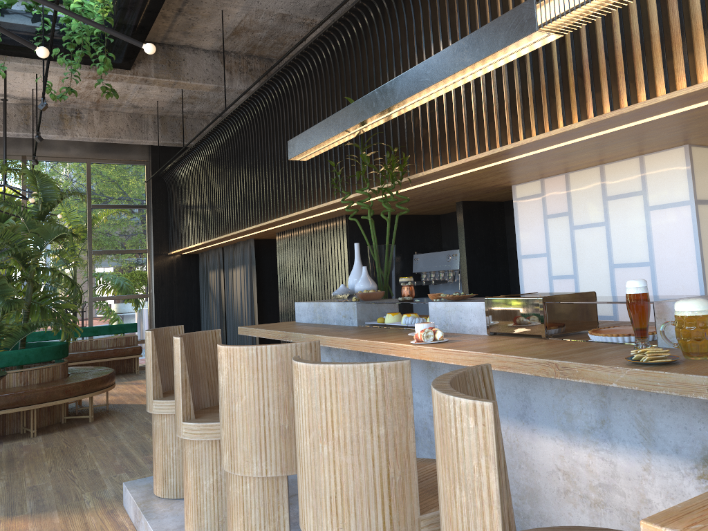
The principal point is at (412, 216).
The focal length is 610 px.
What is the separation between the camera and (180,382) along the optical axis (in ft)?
9.75

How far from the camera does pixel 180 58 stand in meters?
7.79

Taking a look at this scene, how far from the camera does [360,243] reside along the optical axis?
649 cm

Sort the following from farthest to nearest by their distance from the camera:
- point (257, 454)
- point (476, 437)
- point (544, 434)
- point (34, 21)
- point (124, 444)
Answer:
point (34, 21)
point (124, 444)
point (544, 434)
point (257, 454)
point (476, 437)

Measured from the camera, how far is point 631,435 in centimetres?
215

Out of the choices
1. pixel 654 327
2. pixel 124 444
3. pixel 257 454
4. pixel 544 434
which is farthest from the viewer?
pixel 124 444

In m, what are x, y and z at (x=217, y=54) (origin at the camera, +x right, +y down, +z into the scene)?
(-2.56, -2.12, 8.05)

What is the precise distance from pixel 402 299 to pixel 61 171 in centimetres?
937

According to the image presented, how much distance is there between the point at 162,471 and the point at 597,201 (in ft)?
10.7

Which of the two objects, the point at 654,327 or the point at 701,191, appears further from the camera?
the point at 701,191

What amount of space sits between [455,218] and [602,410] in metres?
4.66

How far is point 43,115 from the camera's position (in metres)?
9.84

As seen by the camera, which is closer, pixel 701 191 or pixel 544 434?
pixel 544 434

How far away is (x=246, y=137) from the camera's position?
757 cm

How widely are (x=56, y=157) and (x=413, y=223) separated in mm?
7268

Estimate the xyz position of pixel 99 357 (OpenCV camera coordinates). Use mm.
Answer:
(-5127, 2304, 10051)

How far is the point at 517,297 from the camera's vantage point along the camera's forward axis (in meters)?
2.62

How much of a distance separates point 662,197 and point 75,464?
4.92 meters

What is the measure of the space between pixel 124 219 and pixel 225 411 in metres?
9.84

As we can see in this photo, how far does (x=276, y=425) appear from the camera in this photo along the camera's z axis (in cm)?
228

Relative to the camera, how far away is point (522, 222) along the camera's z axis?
4948 millimetres

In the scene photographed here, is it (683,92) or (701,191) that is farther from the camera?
(701,191)

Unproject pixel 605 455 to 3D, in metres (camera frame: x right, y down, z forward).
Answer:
(0.71, 0.87, 2.24)
